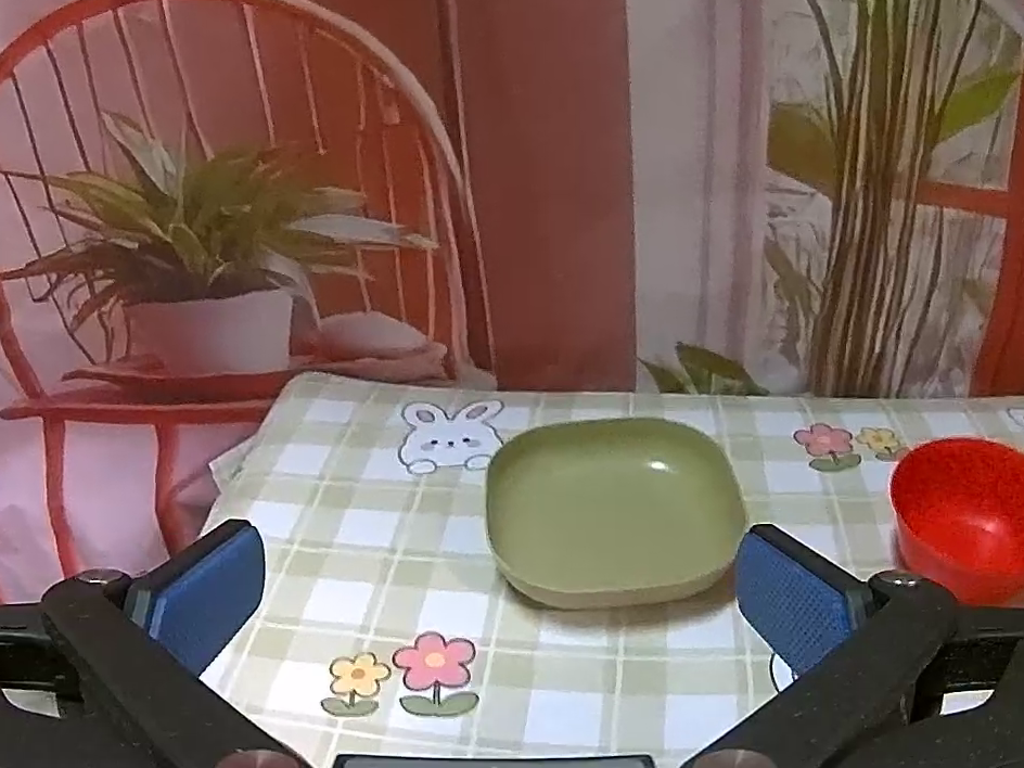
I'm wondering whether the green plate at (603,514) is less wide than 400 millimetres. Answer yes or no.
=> yes
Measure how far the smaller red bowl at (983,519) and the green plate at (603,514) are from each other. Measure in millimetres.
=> About 238 millimetres apart.
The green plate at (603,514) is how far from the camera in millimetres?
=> About 476 millimetres.
